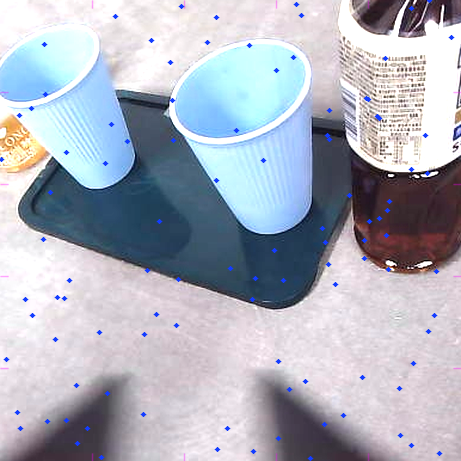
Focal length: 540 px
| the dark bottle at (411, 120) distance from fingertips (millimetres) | 173 |
